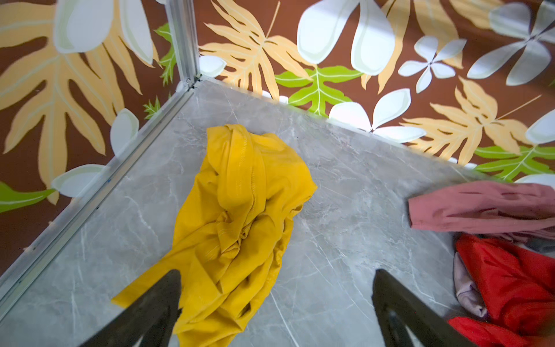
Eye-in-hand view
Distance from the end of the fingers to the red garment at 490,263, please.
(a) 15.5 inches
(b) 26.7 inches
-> a
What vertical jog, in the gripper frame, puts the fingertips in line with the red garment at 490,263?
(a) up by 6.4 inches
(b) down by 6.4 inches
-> b
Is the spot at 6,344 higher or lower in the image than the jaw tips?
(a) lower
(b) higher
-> a
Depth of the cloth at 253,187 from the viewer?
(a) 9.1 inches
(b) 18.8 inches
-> a
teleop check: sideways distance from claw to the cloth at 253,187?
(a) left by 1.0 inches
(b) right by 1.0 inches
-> a
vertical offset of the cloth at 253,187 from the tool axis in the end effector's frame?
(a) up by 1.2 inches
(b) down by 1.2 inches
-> b
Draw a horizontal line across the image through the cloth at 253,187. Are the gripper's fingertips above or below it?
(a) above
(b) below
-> b
